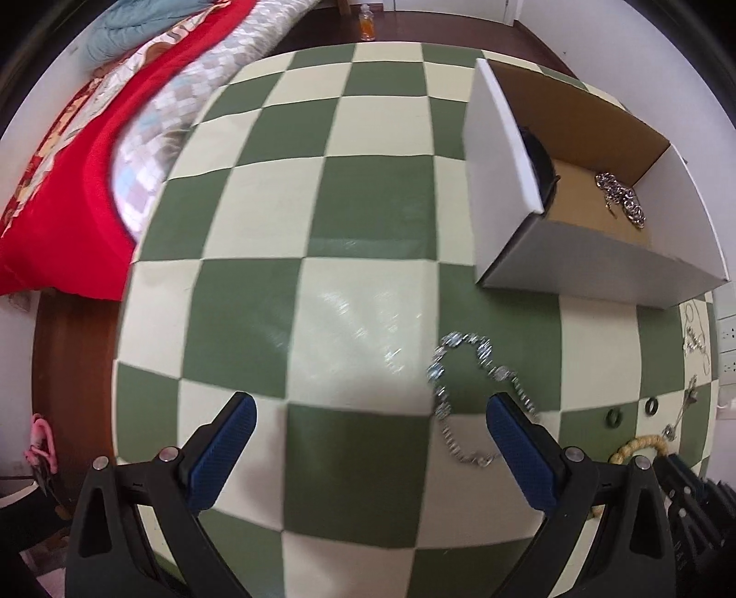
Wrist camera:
Say the depth of the surface at column 465, row 514. [inches] No need to be exact. Leave out the unit. Answer: 5
Work out how far the surface at column 160, row 290 is from the camera's viewpoint. [inches] No need to be exact. Leave out the unit. Answer: 6
What's the length of the vector from the surface at column 482, row 181 to the surface at column 449, row 115 (inches)? No need to be exact. Leave out the unit. Answer: 4
4 in: is the surface at column 466, row 252 farther than that from the camera? Answer: Yes.
Estimate the distance that separates the surface at column 395, row 111 and the surface at column 466, row 252. [inches] No need to be exact. Leave out the unit. Answer: 5
Say which is more distant from the camera: the surface at column 395, row 111 or the surface at column 482, row 181. Answer: surface at column 395, row 111
depth from camera for the surface at column 366, row 428
[inches] No need to be exact. Leave out the unit. Answer: 5
Distance of the surface at column 449, row 115 from the lens (inches)? No need to be exact. Leave out the unit. Answer: 7
